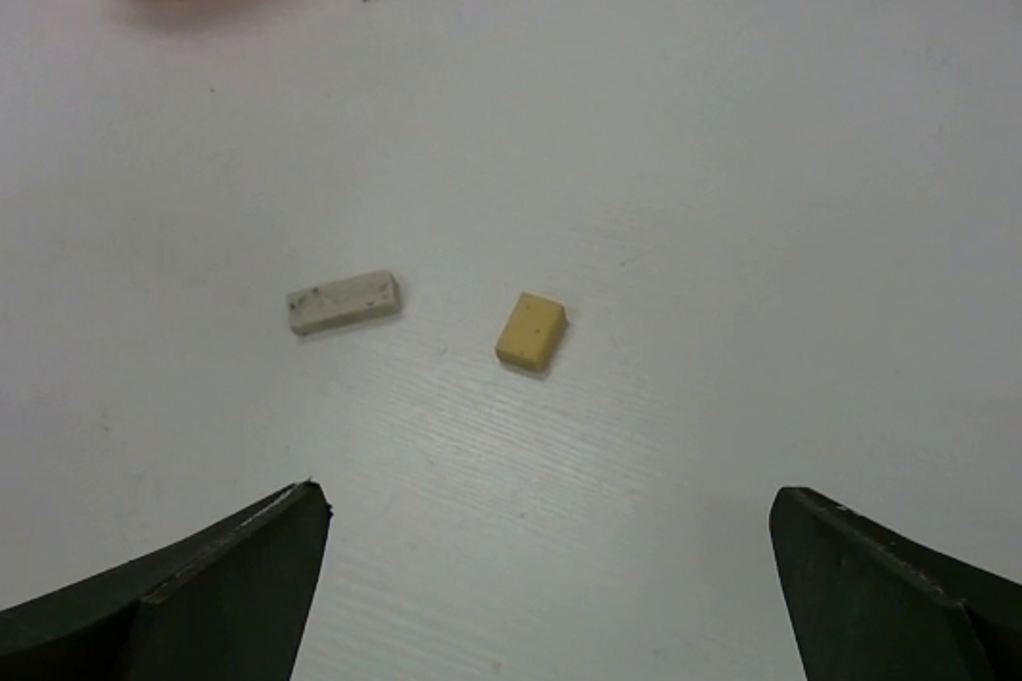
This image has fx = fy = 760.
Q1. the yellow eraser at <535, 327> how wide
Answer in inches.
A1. About 1.0 in

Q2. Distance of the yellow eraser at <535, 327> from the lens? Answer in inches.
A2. About 13.6 in

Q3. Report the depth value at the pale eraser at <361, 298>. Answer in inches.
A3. About 14.3 in

